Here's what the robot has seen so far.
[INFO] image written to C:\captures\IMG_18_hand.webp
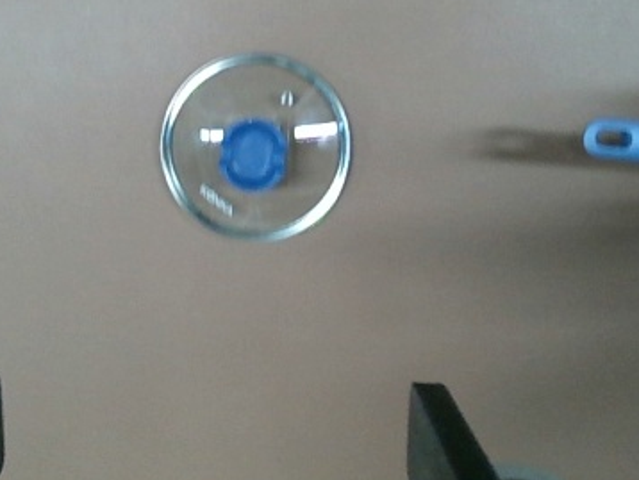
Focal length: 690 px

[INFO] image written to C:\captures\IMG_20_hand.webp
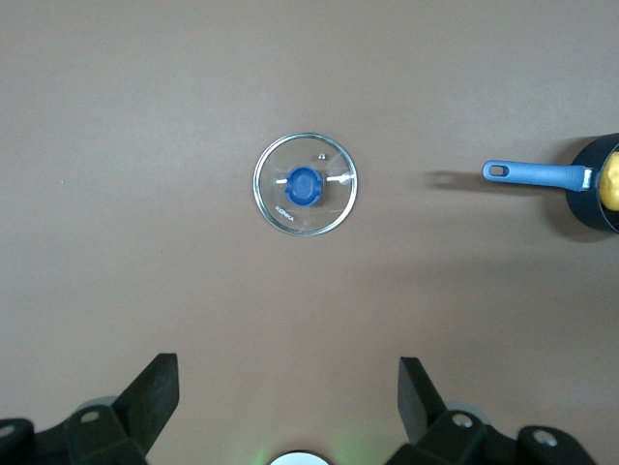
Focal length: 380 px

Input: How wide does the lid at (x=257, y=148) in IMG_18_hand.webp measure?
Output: 17.4 cm
